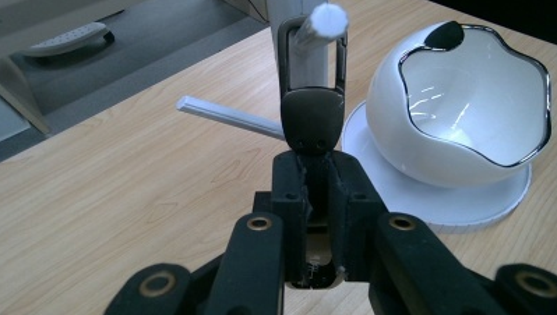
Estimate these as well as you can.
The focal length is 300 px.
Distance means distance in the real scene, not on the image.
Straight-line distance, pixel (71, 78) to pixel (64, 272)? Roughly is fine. 1579 millimetres
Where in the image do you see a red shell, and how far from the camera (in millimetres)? I can't tell, because I don't see any red shell.
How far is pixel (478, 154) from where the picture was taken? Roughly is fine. Around 192 millimetres.
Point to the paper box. I can't find the paper box in this picture.
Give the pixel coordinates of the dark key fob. (310, 120)
